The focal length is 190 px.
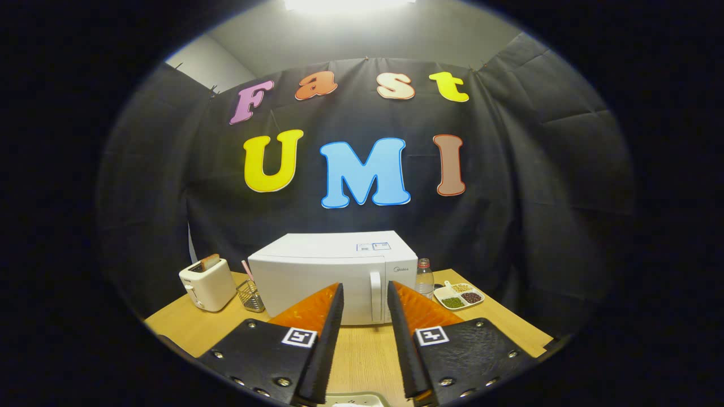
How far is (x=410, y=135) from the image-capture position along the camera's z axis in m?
0.688

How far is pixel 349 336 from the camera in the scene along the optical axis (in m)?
0.354

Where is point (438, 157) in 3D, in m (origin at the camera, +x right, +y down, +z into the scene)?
(0.290, -0.247, 0.690)

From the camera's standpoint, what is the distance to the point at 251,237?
719 millimetres

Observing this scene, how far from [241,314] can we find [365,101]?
3.443 feet

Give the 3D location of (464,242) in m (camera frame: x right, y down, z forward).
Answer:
(0.421, 0.156, 0.712)

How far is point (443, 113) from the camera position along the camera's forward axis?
68.2 cm

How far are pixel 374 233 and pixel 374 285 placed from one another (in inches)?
9.85

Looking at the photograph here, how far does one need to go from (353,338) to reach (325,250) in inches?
10.68

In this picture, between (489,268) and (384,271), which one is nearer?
(384,271)

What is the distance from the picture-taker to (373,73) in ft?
2.222

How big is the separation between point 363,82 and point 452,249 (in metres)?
0.961

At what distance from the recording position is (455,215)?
707mm

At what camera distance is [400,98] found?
2.247 ft

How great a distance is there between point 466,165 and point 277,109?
3.079ft

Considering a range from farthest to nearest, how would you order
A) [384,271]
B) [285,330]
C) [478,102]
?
[478,102] > [384,271] > [285,330]

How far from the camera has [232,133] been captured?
706 mm

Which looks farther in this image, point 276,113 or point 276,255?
point 276,113

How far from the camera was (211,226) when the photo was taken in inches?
27.83

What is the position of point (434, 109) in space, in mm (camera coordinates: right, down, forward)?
(307, -528, 682)

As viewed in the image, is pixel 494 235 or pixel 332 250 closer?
pixel 332 250

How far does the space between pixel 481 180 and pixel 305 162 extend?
754 mm

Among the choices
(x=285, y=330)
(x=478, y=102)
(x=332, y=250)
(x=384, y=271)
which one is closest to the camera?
(x=285, y=330)
